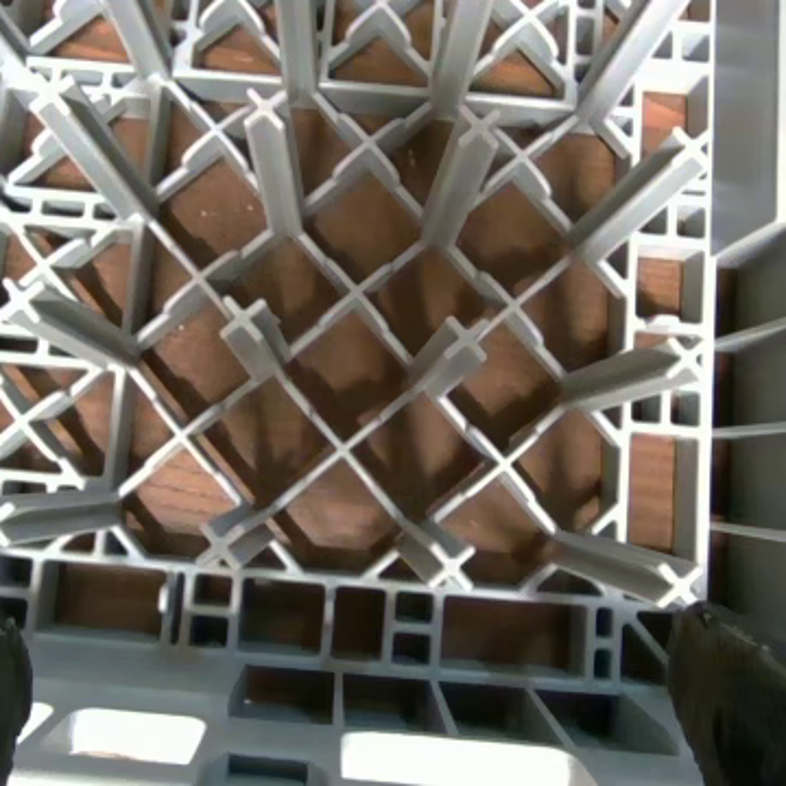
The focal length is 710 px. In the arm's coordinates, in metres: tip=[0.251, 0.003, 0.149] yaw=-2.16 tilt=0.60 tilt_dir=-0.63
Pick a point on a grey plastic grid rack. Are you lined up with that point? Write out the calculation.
Grey plastic grid rack: pixel (725, 204)
Spot straight below the gripper: (327, 551)
Offset right in the image ≈ 0.136 m
Offset up in the image ≈ 0.120 m
Image right, in the arm's axes = (cos(yaw), sin(yaw)) = (cos(-2.16), sin(-2.16)) = (-0.556, -0.831)
Image up, in the arm's axes = (-sin(yaw), cos(yaw)) = (0.831, -0.556)
Move = offset right × image right + offset up × image up = 0.136 × (-0.556, -0.831) + 0.120 × (0.831, -0.556) = (0.024, -0.180) m
Target = tip + move = (0.251, 0.003) + (0.024, -0.180) = (0.275, -0.177) m
Length of the move = √(0.024² + (-0.180)²) = 0.182 m
Lined up (within 0.02 m)? 0.182 ≥ 0.02, so no
